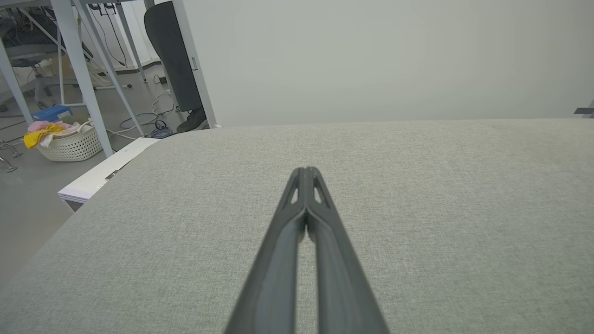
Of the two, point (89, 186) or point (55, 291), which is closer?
point (55, 291)

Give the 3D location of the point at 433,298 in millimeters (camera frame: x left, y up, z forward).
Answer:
(-116, -118, 186)

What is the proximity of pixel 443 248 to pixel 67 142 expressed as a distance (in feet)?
4.982

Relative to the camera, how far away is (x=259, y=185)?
31.0cm

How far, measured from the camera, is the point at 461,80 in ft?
2.045

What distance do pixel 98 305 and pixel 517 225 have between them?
1.394 ft

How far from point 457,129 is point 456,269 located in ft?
1.006

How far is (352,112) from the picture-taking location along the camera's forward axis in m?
0.706

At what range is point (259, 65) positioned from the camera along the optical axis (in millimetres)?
642

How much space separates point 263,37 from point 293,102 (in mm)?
199

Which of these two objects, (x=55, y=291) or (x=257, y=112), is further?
(x=257, y=112)

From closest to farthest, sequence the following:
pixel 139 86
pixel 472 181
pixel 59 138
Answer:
pixel 472 181
pixel 59 138
pixel 139 86

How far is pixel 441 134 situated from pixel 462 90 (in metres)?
0.365

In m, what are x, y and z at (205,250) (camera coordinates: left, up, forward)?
(0.096, -0.096, 0.238)

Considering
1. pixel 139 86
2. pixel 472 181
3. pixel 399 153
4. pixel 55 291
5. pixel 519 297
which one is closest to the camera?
pixel 519 297

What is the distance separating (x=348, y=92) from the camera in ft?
2.200

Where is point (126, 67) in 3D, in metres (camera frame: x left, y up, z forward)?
(1.909, 1.047, 2.469)

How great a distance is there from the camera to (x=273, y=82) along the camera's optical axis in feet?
2.200

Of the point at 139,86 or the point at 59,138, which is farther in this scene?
the point at 139,86

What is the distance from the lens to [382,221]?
0.811ft

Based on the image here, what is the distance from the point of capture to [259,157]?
0.366m

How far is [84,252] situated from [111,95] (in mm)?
2549

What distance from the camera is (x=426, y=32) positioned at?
56.1cm
